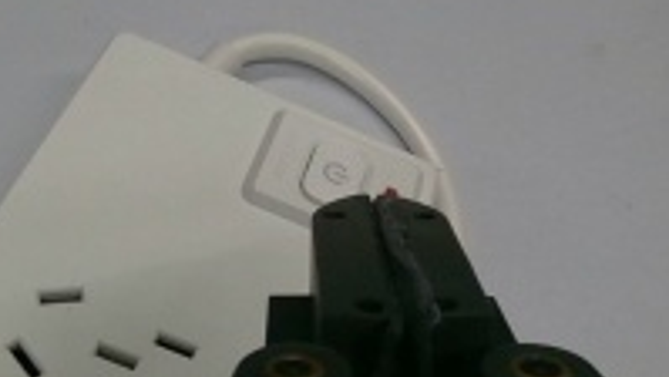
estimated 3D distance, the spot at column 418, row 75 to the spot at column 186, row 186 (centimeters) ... 10.3
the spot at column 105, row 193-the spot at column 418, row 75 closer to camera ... spot at column 105, row 193
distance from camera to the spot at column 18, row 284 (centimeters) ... 13.4
